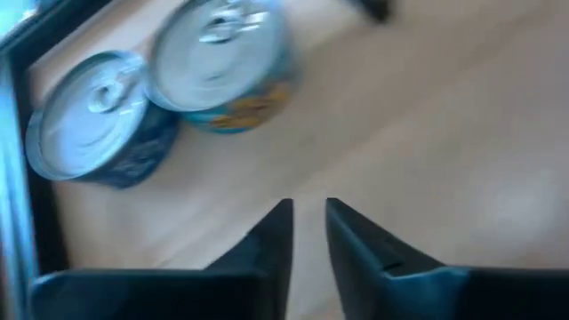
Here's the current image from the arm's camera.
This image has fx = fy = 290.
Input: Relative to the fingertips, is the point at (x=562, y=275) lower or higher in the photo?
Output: In the photo, the point at (x=562, y=275) appears lower than the fingertips.
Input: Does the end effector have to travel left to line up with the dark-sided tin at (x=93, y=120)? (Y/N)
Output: Y.
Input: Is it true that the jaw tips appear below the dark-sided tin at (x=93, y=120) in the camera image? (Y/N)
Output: Y.
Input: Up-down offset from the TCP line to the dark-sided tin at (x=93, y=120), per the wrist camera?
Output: Looks like 2.1 cm up.
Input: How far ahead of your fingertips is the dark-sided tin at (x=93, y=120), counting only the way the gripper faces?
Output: Around 7.0 cm forward.
